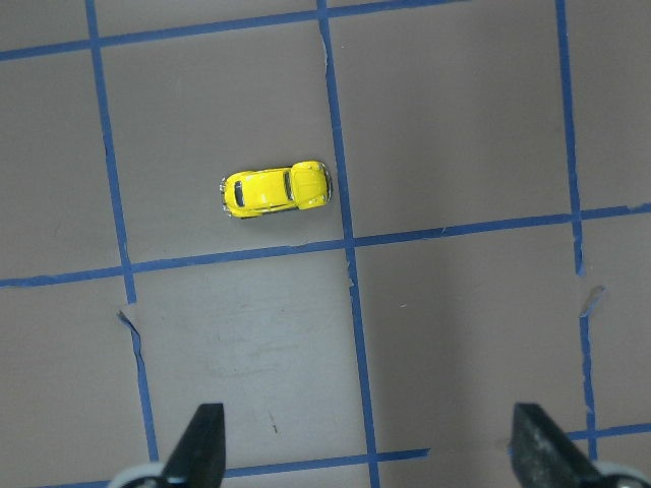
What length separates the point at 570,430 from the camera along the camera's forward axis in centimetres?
51.5

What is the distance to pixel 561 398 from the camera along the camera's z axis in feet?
1.68

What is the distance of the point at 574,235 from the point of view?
0.50 meters

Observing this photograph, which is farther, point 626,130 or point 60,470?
point 60,470

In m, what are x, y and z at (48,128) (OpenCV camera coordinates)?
(-0.295, -0.124, 0.496)

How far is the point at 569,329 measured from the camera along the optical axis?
50.7 centimetres

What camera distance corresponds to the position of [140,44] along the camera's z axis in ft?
1.61

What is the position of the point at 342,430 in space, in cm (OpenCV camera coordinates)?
(1.5, 20.3, 51.8)

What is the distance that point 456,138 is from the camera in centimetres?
49.4

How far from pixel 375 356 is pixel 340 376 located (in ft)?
0.15

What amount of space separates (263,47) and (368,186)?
0.592 ft

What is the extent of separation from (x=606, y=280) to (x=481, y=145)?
0.20 m

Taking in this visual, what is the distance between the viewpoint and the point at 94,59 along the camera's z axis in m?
0.49

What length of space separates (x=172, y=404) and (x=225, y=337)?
0.314ft

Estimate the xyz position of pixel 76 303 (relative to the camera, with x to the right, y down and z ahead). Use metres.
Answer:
(-0.272, 0.062, 0.510)

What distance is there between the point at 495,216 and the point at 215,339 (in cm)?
32.8

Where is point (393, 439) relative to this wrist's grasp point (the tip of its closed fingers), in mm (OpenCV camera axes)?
(59, 156, 358)

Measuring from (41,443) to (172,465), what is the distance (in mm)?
524

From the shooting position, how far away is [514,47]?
0.49 m

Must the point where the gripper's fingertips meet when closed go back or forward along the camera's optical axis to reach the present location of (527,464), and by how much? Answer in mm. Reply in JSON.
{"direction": "back", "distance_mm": 26}

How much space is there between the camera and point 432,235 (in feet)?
1.65

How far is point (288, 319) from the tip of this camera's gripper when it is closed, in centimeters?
35.4

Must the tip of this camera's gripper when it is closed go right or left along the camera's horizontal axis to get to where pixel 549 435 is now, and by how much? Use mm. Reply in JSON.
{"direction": "right", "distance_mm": 45}
